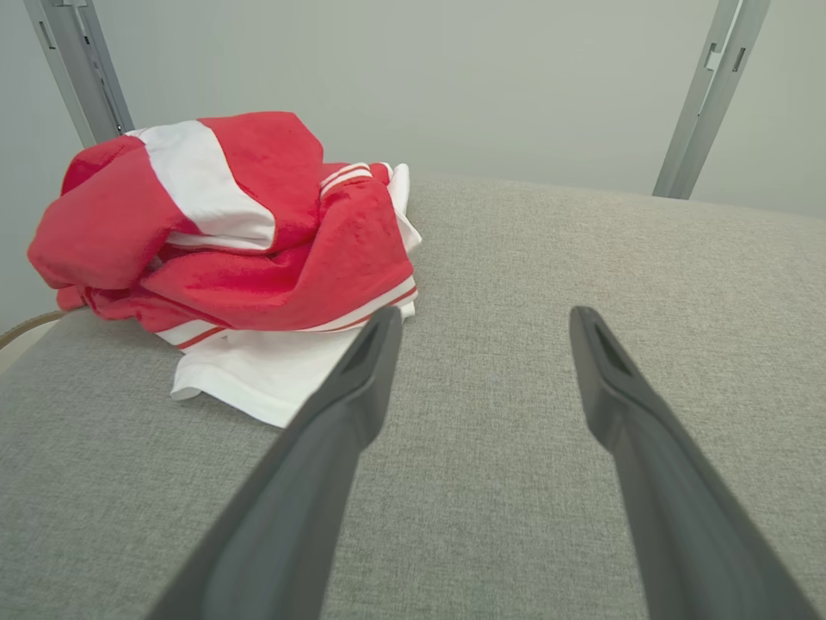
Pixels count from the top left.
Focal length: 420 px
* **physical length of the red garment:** 19.4 centimetres.
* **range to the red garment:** 21.9 centimetres.
